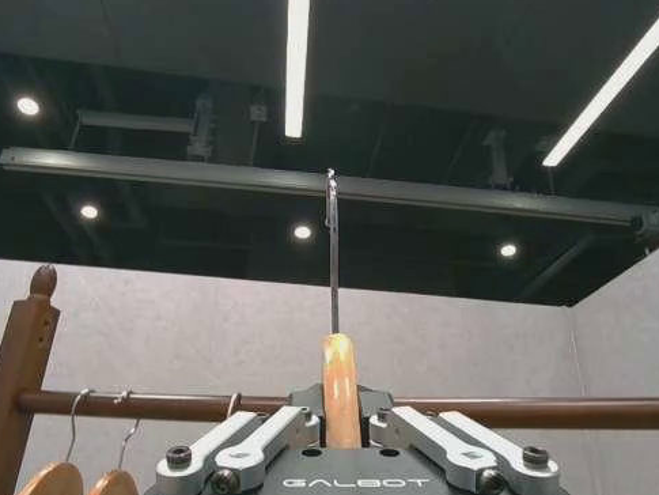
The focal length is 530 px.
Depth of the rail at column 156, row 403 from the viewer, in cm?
47.4 cm
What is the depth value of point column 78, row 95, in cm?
366.4 cm
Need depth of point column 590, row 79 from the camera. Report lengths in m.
3.269 m
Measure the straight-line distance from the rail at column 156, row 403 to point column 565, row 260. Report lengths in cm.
461.2 cm
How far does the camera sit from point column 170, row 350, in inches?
81.7 in
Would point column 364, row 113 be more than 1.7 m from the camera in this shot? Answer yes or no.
Yes
